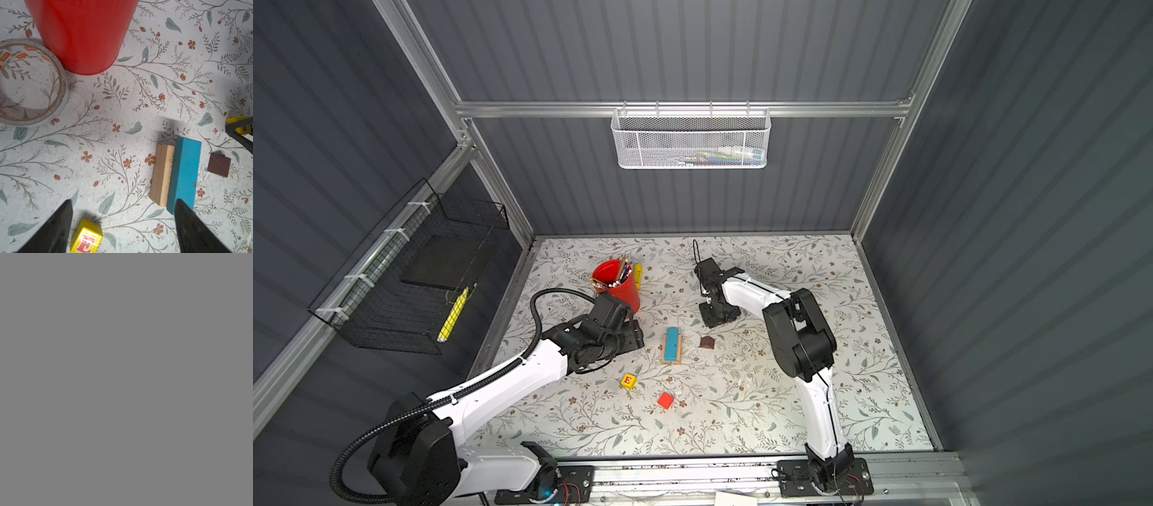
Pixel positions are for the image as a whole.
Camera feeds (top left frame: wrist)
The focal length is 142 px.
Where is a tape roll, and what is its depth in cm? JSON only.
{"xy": [19, 82], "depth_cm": 17.5}
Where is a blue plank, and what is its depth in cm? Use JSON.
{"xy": [184, 173], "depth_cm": 17.8}
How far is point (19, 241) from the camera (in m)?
0.165
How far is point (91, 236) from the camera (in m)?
0.168
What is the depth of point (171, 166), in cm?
19.0
